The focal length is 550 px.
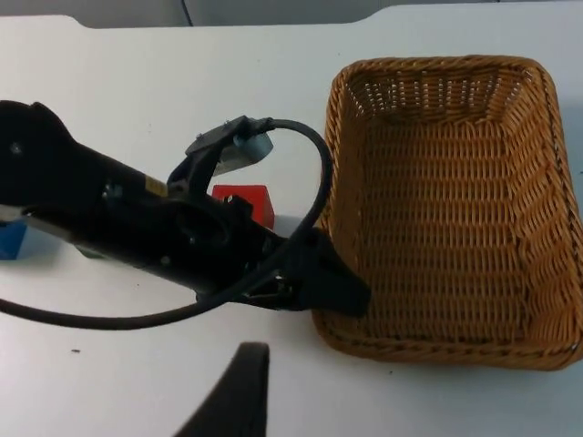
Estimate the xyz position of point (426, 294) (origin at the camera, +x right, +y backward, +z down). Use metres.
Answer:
(0.116, -0.476, 0.052)

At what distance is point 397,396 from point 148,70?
47.5cm

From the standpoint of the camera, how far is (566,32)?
619 millimetres

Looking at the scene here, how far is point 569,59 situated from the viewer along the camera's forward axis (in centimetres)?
59.8

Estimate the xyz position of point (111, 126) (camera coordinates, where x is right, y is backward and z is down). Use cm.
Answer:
(-20.3, -63.3, -12.3)

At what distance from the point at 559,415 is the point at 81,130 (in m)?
0.551

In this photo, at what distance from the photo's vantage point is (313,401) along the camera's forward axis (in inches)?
17.53

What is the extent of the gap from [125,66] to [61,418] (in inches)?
16.55

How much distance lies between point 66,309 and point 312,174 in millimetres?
269

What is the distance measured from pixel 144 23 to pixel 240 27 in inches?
7.17

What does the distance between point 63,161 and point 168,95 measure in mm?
374

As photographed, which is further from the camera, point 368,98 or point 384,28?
point 384,28

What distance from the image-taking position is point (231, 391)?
0.307 ft

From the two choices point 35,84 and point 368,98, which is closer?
point 368,98

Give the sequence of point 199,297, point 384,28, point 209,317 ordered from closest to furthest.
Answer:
point 199,297 < point 209,317 < point 384,28

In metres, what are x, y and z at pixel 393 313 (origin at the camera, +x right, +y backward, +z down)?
(0.087, -0.473, 0.068)

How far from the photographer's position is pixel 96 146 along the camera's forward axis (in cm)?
62.0

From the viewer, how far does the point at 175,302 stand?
1.662 ft

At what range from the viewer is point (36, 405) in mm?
474

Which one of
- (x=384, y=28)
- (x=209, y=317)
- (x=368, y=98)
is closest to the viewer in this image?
(x=209, y=317)

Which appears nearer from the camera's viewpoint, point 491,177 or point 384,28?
point 491,177

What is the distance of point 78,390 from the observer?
47.6 centimetres

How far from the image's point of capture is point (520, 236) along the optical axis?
486mm
